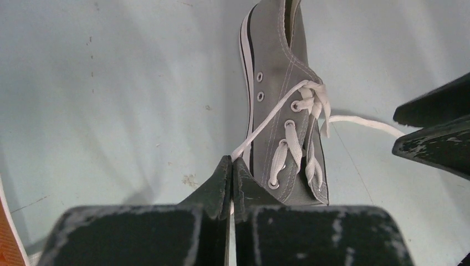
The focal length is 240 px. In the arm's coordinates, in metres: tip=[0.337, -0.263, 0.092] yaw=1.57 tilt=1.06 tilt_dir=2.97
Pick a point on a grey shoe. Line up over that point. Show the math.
Grey shoe: at (277, 61)
Where the gripper would land: (208, 164)
Offset right in the picture: about 0.045 m
Offset up in the picture: about 0.084 m
Picture right, in the arm's axes = (cos(yaw), sin(yaw)) = (cos(1.57), sin(1.57)) = (0.001, 1.000)
Picture up, in the arm's axes = (-sin(yaw), cos(yaw)) = (-1.000, 0.001)
Move = offset right * picture right + offset up * picture up = 0.045 * (0.001, 1.000) + 0.084 * (-1.000, 0.001) = (-0.084, 0.045) m
Target = tip + move = (0.337, -0.263) + (-0.084, 0.045) = (0.253, -0.218) m
Length of the move = sqrt((-0.084)^2 + 0.045^2) = 0.095 m
Lined up before moving (within 0.02 m)? 0.095 >= 0.02, so no
